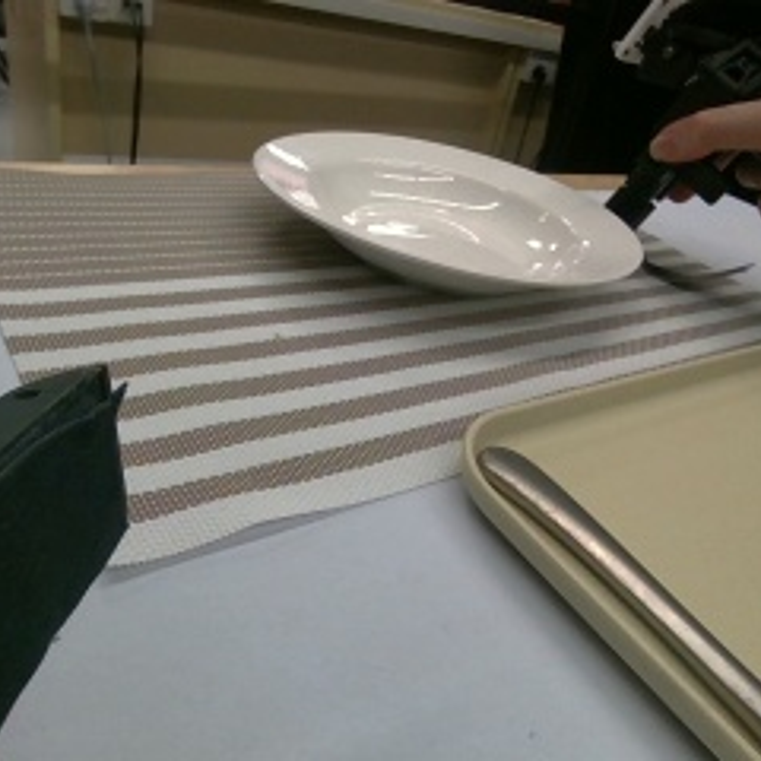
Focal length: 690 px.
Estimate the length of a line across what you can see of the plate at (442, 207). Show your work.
True size ≈ 19.8 cm
Edge pixels: (255, 162), (634, 270)
Size in the image = √((634 − 255)² + (270 − 162)²) = 394 px
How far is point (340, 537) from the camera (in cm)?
19.4
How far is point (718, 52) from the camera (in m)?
0.389
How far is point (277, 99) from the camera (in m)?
1.557
